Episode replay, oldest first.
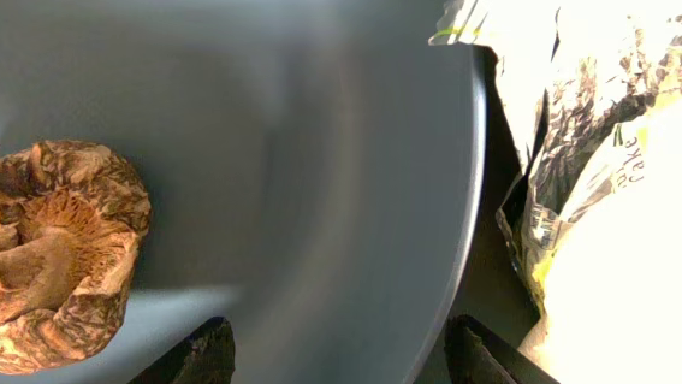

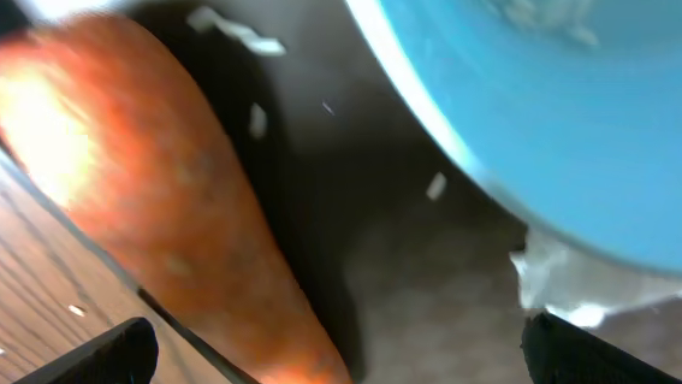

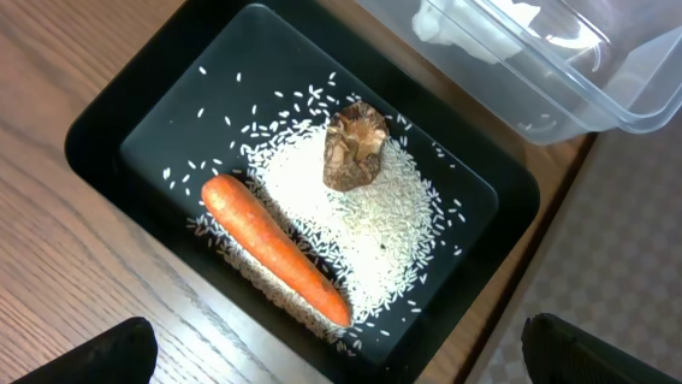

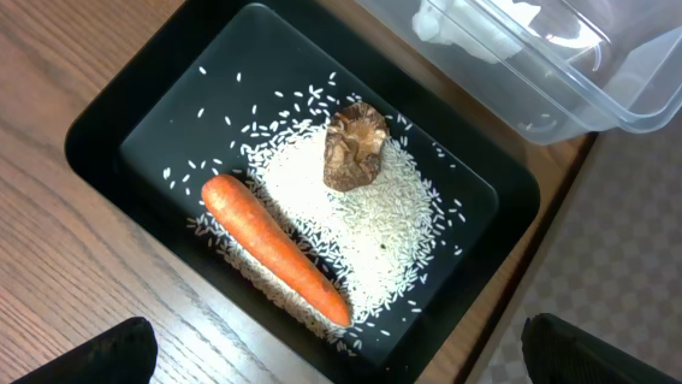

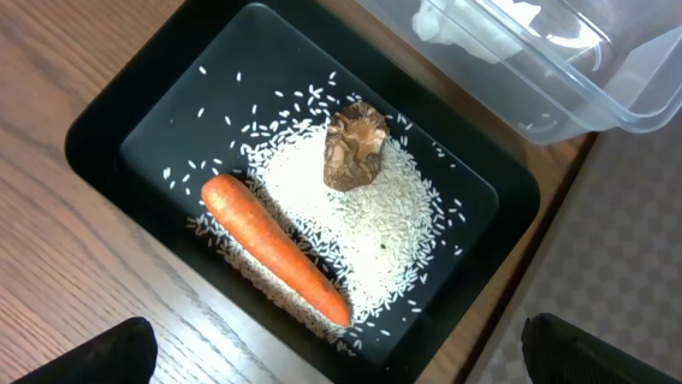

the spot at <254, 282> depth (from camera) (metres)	0.277
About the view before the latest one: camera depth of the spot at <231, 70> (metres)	0.294
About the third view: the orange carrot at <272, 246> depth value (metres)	0.259
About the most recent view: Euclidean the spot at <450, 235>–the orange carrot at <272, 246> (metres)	0.131
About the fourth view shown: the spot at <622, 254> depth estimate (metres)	0.297
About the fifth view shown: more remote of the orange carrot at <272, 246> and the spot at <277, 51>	spot at <277, 51>
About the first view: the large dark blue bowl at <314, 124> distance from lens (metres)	0.107
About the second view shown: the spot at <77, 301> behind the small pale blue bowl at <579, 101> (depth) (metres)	0.051
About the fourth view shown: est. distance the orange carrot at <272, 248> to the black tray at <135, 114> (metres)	0.140
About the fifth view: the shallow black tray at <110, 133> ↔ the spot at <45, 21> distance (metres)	0.108
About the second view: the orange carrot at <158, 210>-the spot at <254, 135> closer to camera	orange carrot at <158, 210>
